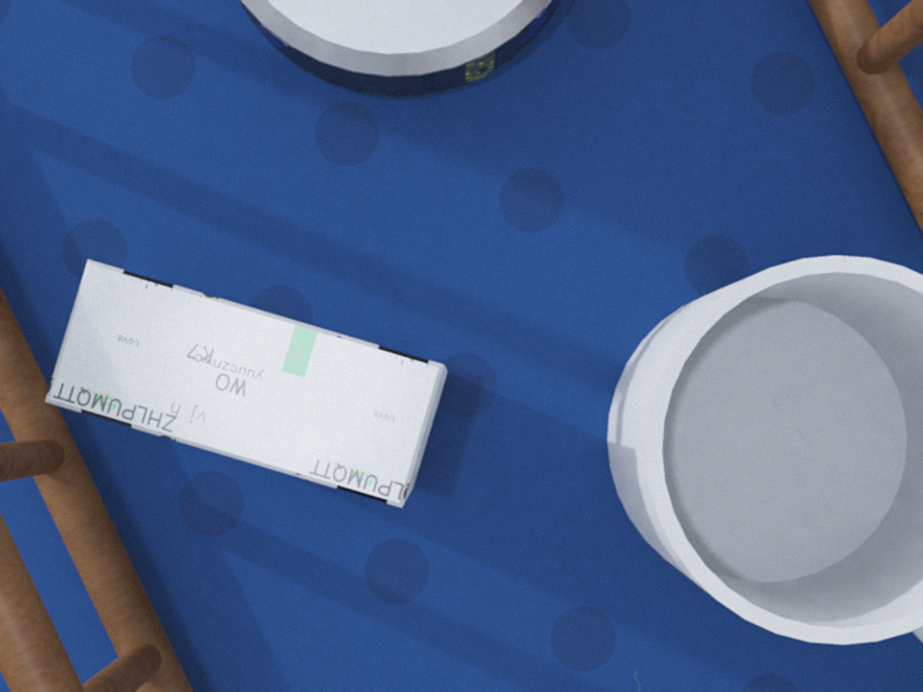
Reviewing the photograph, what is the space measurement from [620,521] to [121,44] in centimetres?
16.2

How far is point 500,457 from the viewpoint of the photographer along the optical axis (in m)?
0.406

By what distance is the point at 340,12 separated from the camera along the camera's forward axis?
0.374 meters

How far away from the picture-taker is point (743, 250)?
408mm

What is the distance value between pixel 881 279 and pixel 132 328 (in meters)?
0.141

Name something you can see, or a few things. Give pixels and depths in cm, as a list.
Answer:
- box (247, 384): 32.7 cm

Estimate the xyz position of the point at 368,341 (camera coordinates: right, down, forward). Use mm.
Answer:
(-22, -1, 407)

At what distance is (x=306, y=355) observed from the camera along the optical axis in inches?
12.87

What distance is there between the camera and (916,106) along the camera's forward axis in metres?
0.396

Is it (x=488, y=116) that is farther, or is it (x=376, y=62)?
(x=488, y=116)

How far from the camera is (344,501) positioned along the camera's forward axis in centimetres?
40.6

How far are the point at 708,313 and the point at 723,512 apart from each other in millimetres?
92

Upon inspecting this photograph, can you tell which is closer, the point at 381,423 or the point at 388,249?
the point at 381,423

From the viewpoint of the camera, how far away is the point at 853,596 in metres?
0.358

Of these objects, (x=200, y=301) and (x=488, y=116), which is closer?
(x=200, y=301)

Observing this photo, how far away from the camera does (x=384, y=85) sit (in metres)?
0.389

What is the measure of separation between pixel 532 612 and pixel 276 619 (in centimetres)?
6.0

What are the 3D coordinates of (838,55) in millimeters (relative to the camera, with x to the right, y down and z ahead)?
(87, -67, 400)
